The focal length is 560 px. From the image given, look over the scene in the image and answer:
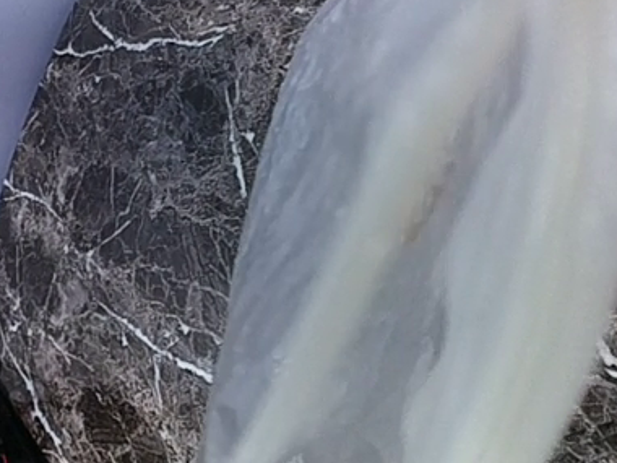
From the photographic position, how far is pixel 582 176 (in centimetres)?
26.4

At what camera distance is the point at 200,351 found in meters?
0.367

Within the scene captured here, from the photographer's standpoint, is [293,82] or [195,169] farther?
[195,169]

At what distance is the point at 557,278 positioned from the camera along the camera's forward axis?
26.5 cm

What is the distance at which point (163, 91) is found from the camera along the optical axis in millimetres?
431

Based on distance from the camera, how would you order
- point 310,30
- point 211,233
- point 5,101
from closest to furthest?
1. point 310,30
2. point 211,233
3. point 5,101

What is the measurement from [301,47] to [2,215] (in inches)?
16.79

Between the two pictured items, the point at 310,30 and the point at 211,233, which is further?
the point at 211,233

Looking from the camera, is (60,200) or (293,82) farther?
(60,200)

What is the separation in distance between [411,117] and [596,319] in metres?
0.156

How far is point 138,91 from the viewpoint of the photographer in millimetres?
450

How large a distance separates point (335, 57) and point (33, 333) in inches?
15.38

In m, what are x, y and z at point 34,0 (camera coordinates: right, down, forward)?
(-0.325, -0.270, 0.566)

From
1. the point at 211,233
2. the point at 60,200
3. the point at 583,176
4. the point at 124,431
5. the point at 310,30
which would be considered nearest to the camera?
the point at 583,176

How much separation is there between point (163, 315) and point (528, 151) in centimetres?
27.1

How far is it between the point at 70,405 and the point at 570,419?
40.7 cm

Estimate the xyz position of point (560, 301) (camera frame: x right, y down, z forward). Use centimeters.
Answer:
(12.9, 3.6, 26.3)

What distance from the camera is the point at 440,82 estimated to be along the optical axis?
313 mm

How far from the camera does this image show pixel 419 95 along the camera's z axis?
319 millimetres

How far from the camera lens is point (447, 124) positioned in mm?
308

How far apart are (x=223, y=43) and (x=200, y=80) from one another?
0.108 ft

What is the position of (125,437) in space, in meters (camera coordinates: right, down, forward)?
(-0.145, 0.162, 0.404)

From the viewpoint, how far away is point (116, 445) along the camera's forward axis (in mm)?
410
